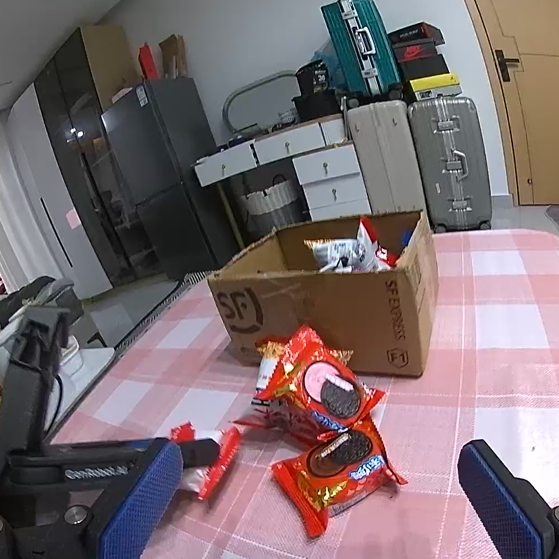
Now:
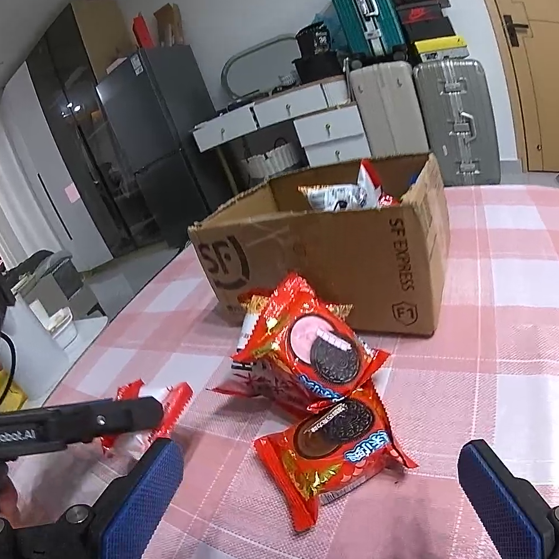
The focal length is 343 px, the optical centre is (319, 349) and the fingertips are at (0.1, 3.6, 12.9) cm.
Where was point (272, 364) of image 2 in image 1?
[289, 402]
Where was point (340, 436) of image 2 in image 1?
[345, 459]
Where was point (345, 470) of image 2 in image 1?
[350, 486]
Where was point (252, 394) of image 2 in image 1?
[269, 426]
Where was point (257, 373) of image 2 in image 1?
[274, 409]
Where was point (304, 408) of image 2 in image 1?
[313, 438]
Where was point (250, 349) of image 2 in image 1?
[271, 389]
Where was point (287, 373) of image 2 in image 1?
[301, 409]
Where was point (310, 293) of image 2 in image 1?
[320, 343]
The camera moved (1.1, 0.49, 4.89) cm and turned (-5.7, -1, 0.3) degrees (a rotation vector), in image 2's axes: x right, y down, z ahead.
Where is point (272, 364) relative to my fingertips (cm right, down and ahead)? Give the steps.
In image 1: (289, 402)
Lens distortion: small
Without the rotation = (289, 402) rotated by (5.7, 1, -0.3) degrees = (295, 368)
Parallax in x = 295 - 272 = 23 px
Pixels from centre = 295 - 319 = -24 px
Depth = (focal length * move right - pixels from centre * move ahead) / parallax = (343 * 1.1 - (-24) * 4.89) / 23 = (377.3 - (-117.36)) / 23 = 494.66 / 23 = 21.5 cm
Right of the camera = (x - centre x) * depth / focal length = (272 - 319) * 21.5 / 343 = -2.9 cm
Down from the camera = (y - centre y) * depth / focal length = (364 - 349) * 21.5 / 343 = 0.9 cm
Offset = (right, down, depth) - fingertips = (-2.9, 0.9, 21.5) - (0.1, 3.6, 12.9) = (-3.0, -2.7, 8.6) cm
Between the fingers? no
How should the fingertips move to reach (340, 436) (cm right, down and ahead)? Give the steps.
In image 1: (345, 459)
Lens distortion: too large to triangulate
Estimated depth ≈ 19.2 cm
Right of the camera = (x - centre x) * depth / focal length = (340 - 319) * 19.2 / 343 = 1.2 cm
Down from the camera = (y - centre y) * depth / focal length = (436 - 349) * 19.2 / 343 = 4.9 cm
Offset = (right, down, depth) - fingertips = (1.2, 4.9, 19.2) - (0.1, 3.6, 12.9) = (1.1, 1.3, 6.3) cm
Between the fingers? no
